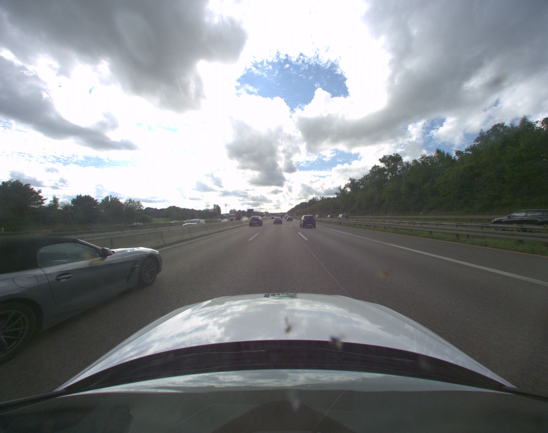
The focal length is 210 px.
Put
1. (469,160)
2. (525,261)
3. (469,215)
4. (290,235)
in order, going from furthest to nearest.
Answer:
(469,160) → (469,215) → (290,235) → (525,261)

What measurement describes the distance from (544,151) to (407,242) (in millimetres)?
26388

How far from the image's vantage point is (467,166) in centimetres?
3096

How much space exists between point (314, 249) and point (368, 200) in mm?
57735

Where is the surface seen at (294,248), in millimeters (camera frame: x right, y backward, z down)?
(804, -9772, 1539)

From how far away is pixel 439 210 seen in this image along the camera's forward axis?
110ft

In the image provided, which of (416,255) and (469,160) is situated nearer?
(416,255)

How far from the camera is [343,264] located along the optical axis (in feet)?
20.7

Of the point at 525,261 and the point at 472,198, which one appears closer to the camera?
the point at 525,261

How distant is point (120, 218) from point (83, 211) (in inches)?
474

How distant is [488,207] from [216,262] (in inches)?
1338

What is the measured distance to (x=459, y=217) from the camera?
87.2ft

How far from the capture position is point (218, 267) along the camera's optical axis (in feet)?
20.7

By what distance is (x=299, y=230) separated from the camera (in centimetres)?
2074

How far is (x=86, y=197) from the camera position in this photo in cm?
5215

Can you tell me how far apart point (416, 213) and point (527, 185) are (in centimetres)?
1646

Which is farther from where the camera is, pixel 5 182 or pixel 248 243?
pixel 5 182

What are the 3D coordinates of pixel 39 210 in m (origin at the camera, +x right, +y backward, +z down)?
(-49.92, -42.86, -0.91)

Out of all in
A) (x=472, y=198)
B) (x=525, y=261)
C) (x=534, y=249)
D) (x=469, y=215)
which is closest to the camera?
(x=525, y=261)

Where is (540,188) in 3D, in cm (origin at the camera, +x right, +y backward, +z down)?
(2715, -2119, -277)

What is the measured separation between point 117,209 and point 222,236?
197 ft

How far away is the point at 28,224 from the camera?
39228 mm

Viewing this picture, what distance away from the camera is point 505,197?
23970 millimetres
